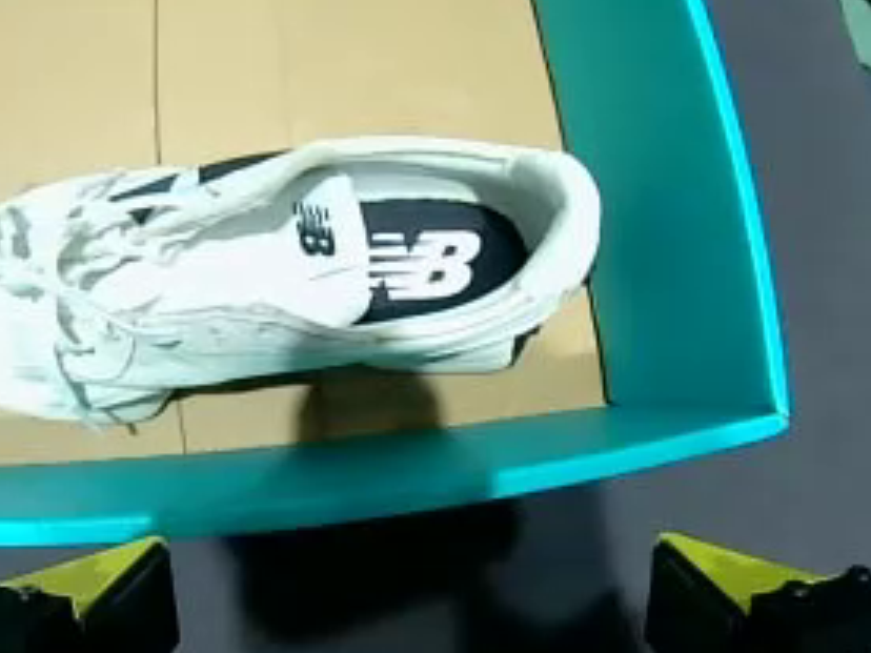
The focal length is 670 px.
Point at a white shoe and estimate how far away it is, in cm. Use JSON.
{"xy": [244, 282], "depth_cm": 22.5}
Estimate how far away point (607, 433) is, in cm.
22.7
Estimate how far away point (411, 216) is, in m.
0.276
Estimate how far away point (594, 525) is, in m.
0.330
